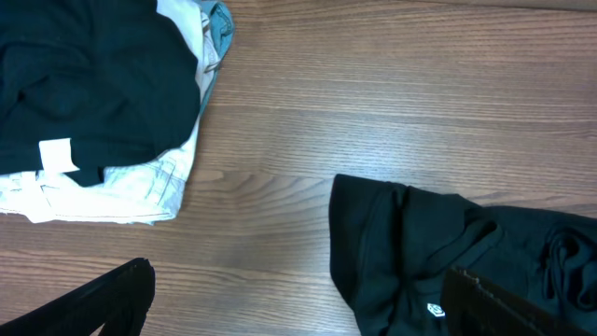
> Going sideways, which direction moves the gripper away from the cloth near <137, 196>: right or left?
right
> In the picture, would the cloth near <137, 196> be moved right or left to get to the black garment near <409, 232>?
right
